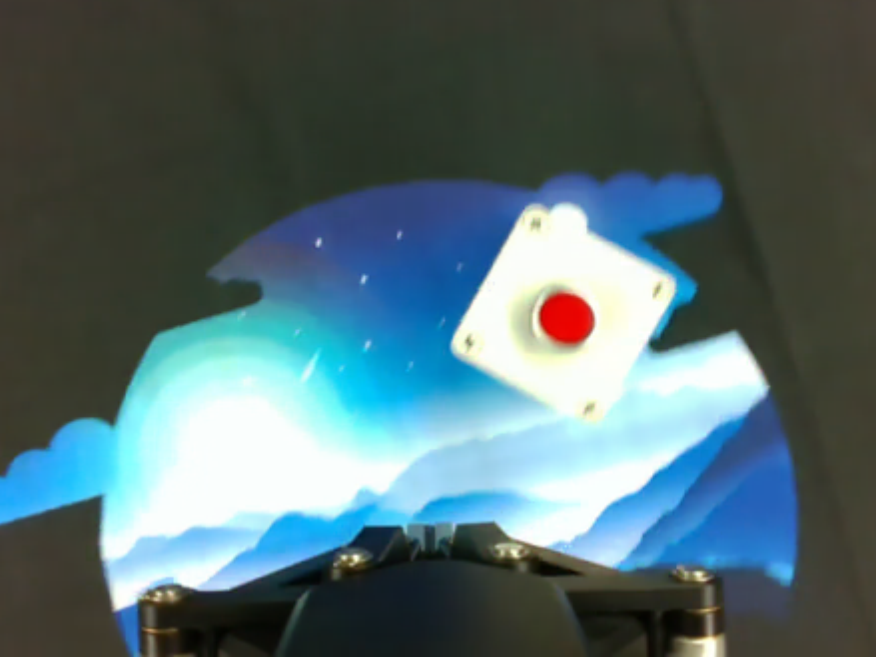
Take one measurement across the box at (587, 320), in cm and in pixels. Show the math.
Actual size ≈ 7.3 cm
Edges: (492, 268), (640, 350)
Size in pixels = √((640 − 492)² + (350 − 268)²) = 169 px
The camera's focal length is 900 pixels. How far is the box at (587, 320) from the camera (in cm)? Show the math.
Depth = focal length × actual size ÷ size in pixels = 900 × 7.3 ÷ 169 = 38.9 cm
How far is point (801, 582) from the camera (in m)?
0.474
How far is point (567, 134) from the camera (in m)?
0.465
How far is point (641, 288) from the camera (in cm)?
39.1
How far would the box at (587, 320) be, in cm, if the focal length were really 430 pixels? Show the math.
Depth = focal length × actual size ÷ size in pixels = 430 × 7.3 ÷ 169 = 18.6 cm
